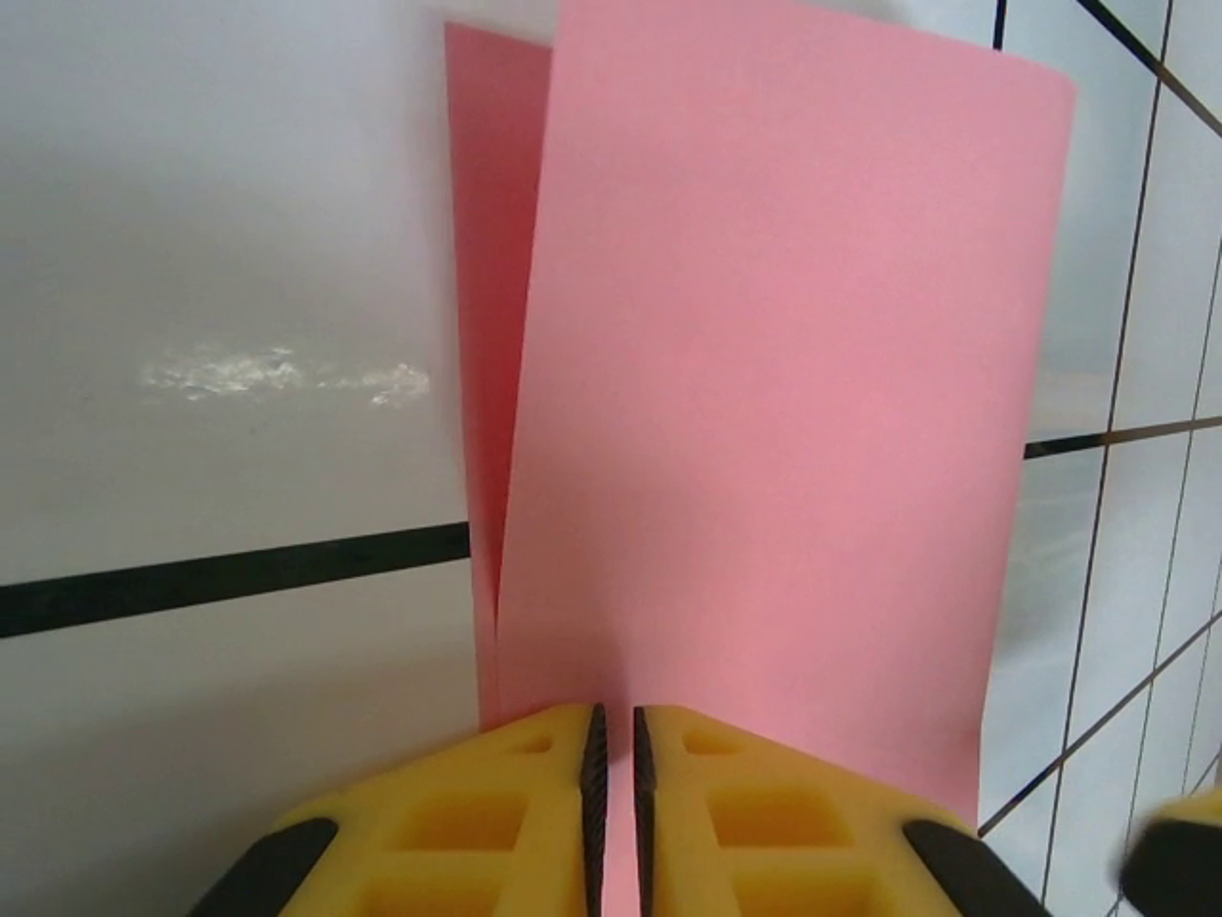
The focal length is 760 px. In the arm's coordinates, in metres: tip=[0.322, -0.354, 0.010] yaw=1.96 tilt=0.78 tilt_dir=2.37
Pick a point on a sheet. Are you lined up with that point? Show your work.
Sheet: at (764, 383)
Spot straight below the gripper: (608, 732)
Error right in the picture ≈ 0.024 m
Error up in the picture ≈ 0.043 m
Picture right, in the arm's axes = (cos(yaw), sin(yaw)) = (cos(1.96), sin(1.96)) = (-0.379, 0.925)
Picture up, in the arm's axes = (-sin(yaw), cos(yaw)) = (-0.925, -0.379)
Move = error right × picture right + error up × picture up = 0.024 × (-0.379, 0.925) + 0.043 × (-0.925, -0.379) = (-0.049, 0.006) m
Goal = tip + move = (0.322, -0.354) + (-0.049, 0.006) = (0.273, -0.348) m
Length of the move = √((-0.049)² + 0.006²) = 0.049 m
Lined up (within 0.02 m)? 0.049 ≥ 0.02, so no
